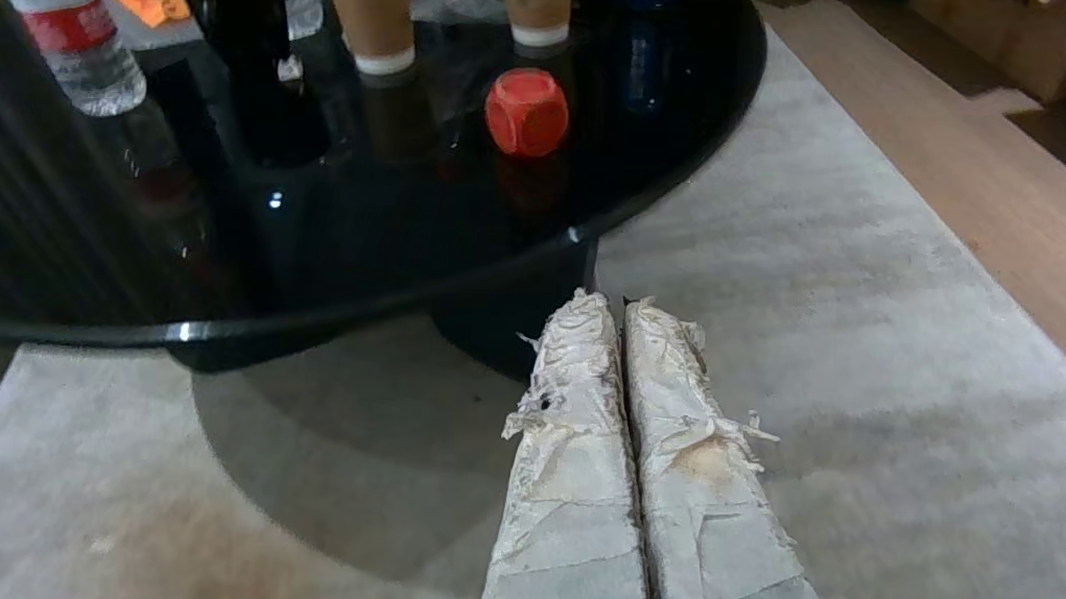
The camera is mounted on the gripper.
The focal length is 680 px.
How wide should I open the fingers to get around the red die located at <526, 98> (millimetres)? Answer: 65
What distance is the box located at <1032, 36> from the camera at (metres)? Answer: 1.372
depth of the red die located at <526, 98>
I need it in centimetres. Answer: 51.3
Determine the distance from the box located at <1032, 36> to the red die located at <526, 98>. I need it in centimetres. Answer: 140.2
